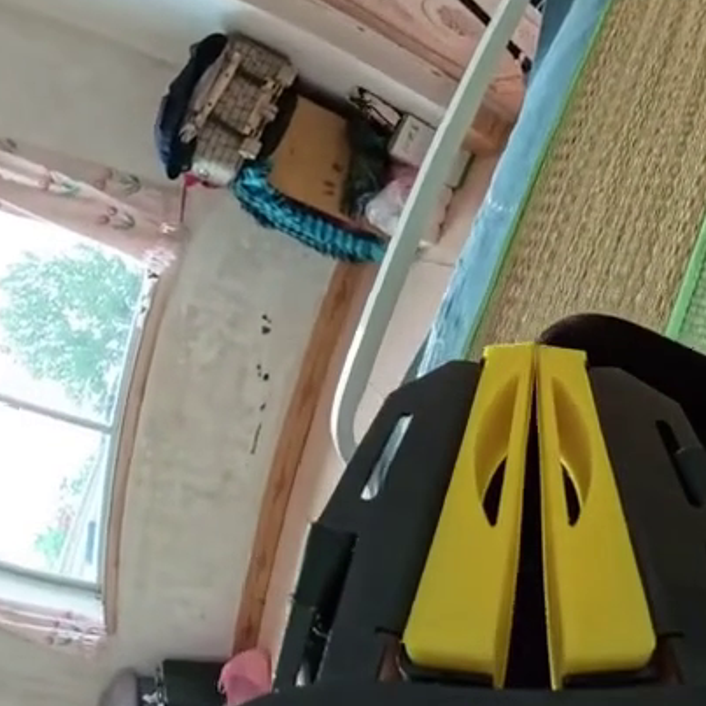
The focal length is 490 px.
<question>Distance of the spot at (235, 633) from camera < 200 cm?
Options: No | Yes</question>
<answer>No</answer>
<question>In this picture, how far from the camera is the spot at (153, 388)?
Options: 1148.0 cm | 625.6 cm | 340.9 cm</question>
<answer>340.9 cm</answer>
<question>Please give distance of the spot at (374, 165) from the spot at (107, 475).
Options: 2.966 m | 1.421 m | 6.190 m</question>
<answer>2.966 m</answer>
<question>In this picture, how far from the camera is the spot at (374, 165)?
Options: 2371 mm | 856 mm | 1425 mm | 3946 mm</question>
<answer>2371 mm</answer>
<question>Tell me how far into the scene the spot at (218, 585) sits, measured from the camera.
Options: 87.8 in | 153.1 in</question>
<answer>153.1 in</answer>
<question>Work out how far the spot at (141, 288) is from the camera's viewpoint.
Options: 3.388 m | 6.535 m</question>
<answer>3.388 m</answer>
